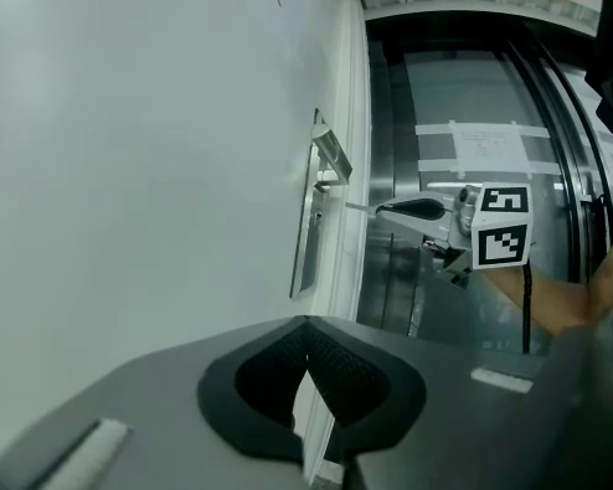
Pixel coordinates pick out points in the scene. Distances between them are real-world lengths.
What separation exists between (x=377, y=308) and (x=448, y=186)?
20.57 inches

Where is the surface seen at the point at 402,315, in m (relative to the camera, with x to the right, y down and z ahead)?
(0.340, 0.258, 0.611)

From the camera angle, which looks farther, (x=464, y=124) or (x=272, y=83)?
(x=464, y=124)

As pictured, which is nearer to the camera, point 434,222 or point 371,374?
point 371,374

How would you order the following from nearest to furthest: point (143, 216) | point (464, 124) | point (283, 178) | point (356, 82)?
point (143, 216) → point (283, 178) → point (356, 82) → point (464, 124)

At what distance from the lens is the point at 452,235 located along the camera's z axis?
180 mm

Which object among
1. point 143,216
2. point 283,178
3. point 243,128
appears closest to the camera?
point 143,216

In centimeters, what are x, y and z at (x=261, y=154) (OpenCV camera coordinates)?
(-5.2, -10.3, 19.5)

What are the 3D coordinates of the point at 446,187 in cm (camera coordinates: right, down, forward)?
(53.1, -20.7, 58.9)

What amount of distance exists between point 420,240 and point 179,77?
299 mm

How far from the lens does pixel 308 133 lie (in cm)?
27.7

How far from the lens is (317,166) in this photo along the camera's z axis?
0.948ft

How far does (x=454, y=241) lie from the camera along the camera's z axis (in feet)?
0.57

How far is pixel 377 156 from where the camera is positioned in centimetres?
60.9

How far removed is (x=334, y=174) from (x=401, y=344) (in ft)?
0.86

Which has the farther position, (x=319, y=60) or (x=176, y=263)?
(x=319, y=60)

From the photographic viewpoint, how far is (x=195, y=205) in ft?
0.46

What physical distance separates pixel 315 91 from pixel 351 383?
1.330ft

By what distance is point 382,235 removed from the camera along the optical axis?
0.58 m

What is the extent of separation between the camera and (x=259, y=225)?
210 millimetres

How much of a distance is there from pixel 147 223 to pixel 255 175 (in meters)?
0.12

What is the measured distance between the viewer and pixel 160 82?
0.09m

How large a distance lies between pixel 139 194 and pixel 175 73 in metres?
0.10
